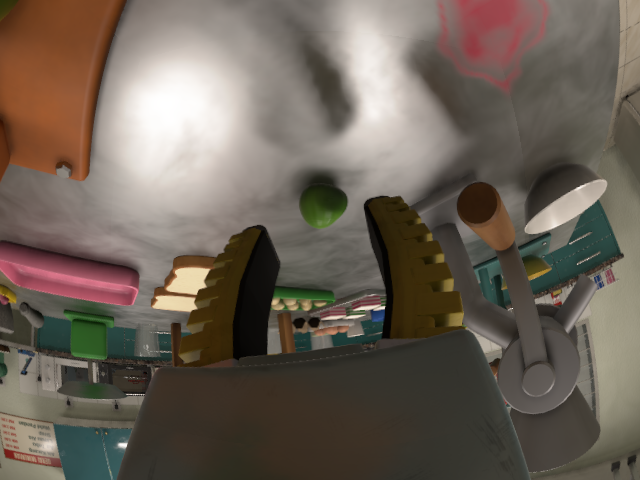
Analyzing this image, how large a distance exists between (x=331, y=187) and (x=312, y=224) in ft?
0.088

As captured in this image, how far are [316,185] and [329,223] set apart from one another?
26mm

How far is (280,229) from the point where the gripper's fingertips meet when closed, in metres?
0.096

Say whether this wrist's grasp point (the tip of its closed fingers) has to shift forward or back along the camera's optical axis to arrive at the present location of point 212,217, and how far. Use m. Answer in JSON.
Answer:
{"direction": "forward", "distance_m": 0.054}

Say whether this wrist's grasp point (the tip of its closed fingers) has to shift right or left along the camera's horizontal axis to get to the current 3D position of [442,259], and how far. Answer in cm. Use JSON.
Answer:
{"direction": "right", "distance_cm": 4.1}

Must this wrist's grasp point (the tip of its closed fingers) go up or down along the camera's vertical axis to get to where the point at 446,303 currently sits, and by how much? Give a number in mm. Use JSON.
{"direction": "down", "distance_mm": 17}

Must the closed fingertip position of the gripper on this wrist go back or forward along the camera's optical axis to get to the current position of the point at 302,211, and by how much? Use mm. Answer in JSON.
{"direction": "forward", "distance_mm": 32}

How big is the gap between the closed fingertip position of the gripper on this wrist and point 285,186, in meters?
0.054

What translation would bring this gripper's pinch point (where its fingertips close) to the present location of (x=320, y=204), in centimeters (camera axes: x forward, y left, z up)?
(2.2, -0.1, 2.1)

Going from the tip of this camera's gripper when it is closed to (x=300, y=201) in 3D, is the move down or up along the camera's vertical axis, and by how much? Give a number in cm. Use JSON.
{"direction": "up", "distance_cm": 2.5}

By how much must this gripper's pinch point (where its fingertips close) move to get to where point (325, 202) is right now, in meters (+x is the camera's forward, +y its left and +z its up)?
(0.022, -0.004, 0.023)

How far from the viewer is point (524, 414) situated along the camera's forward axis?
0.438ft

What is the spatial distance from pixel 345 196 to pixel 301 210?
0.030 m

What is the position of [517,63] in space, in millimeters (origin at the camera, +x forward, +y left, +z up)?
(91, -105, 94)

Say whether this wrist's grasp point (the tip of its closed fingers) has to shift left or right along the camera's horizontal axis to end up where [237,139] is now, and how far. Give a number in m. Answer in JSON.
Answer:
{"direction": "left", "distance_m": 0.043}

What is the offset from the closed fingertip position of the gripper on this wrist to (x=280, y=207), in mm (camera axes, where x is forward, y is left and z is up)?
(57, 29, 24)

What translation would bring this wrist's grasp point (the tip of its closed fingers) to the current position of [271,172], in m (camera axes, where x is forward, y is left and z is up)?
(0.019, 0.030, 0.041)

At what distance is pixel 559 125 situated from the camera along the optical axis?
5.22 inches

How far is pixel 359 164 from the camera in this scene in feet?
0.539

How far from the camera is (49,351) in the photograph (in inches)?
39.16
